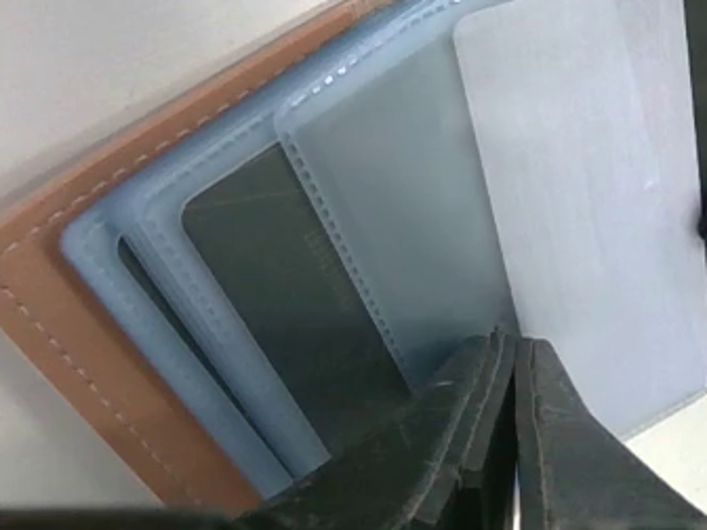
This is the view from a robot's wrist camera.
**What's the camera depth reading for the point at (209, 156), in millimeters? A rough figure will do. Leave out the unit.**
123

**Going by depth from the camera, is the point at (419, 467) the nearer one relative to the point at (647, 177)? True or false?**
true

**At what distance from the camera does the point at (531, 236) appear, in millimeters? A rough figure will do. Leave out the unit.**
145

**What's the z-distance of the point at (278, 205) from the camera, in millimeters? A rough figure will do. Leave out the unit.**
127

**Work out how far the point at (200, 503) is from the camera's viewpoint. Give it in millimeters. A rough figure will do. Leave out the unit.**
142

